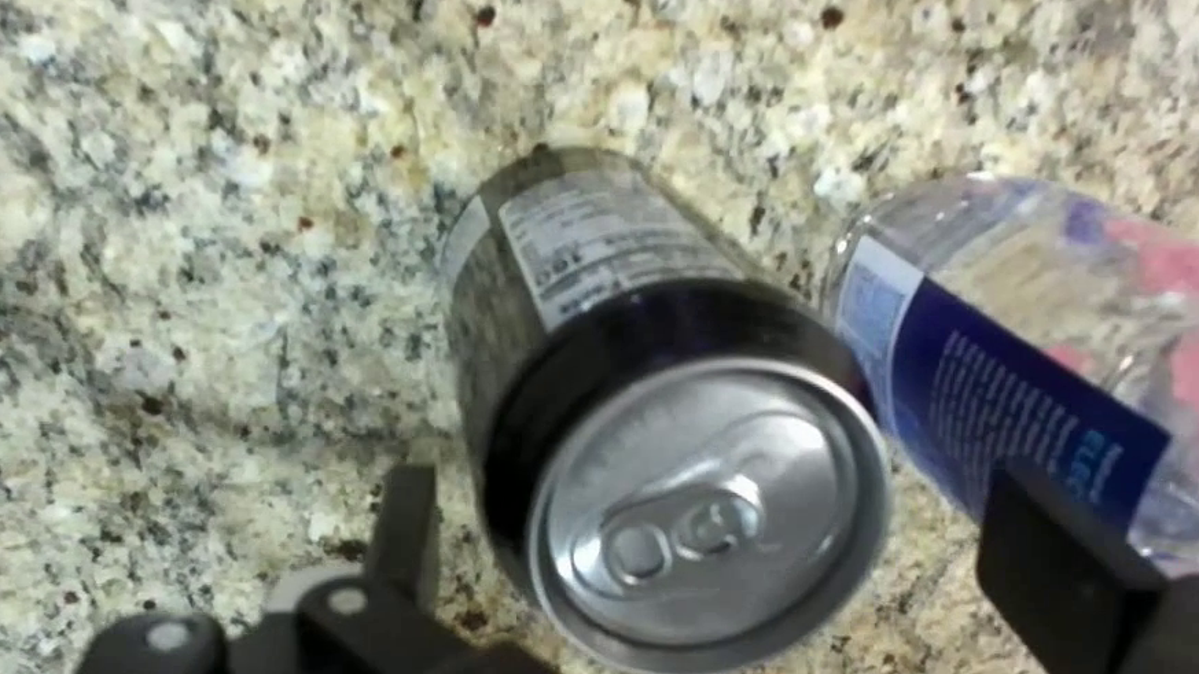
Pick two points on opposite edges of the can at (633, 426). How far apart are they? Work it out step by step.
Physical size ≈ 5.7 cm
Edges: (505, 572), (764, 279)
Size in the image = √((764 - 505)² + (572 - 279)²) = 391 px
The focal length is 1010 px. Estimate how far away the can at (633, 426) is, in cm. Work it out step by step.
Depth = focal length × physical size / size in the image = 1010 × 5.7 / 391 = 14.7 cm
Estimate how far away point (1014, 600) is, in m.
0.151
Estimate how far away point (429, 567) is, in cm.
13.2
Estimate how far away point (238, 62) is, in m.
0.220
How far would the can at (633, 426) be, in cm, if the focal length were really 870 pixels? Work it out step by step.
Depth = focal length × physical size / size in the image = 870 × 5.7 / 391 = 12.7 cm
